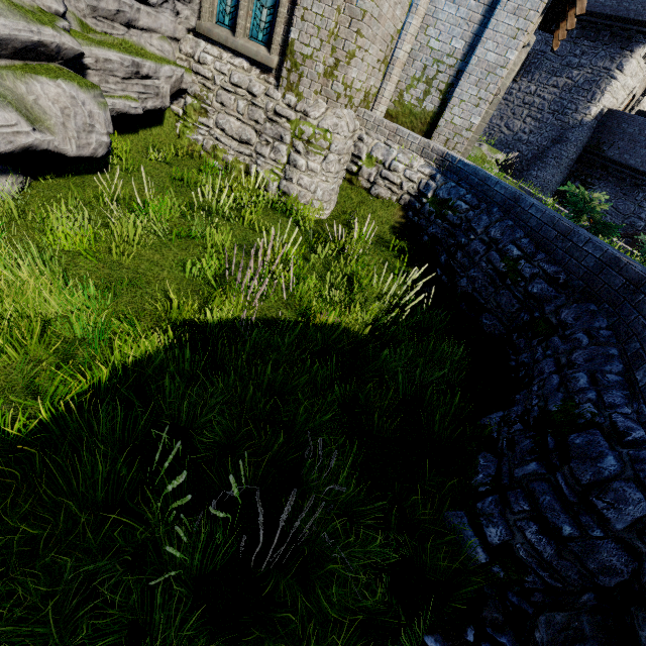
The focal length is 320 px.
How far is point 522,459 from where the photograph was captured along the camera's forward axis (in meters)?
3.29

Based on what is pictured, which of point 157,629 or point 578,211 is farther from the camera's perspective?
point 578,211

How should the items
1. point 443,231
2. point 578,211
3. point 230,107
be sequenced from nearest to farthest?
1. point 578,211
2. point 443,231
3. point 230,107

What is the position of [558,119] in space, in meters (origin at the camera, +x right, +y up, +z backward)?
(17.16, 14.81, -23.52)

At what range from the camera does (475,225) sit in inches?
275

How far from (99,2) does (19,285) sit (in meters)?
6.50

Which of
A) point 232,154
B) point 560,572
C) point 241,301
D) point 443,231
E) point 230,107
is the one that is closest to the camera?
point 560,572

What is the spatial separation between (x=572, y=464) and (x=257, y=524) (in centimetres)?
283

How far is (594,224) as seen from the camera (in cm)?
655

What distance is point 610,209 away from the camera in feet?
75.7

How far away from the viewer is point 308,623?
253cm

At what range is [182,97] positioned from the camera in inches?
343

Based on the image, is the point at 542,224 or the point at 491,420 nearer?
the point at 491,420

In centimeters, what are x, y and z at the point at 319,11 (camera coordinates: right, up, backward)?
(-8, 665, -689)

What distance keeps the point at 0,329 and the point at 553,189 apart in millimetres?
31799

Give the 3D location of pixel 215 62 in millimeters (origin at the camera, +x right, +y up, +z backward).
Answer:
(-2678, 6500, -8047)

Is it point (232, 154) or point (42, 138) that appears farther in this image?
point (232, 154)

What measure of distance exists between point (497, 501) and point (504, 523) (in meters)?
0.19

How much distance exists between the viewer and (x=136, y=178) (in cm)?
703

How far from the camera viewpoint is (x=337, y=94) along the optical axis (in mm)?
7664

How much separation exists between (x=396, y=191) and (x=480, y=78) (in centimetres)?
377

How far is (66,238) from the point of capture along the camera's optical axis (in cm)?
486

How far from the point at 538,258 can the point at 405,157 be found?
454 cm
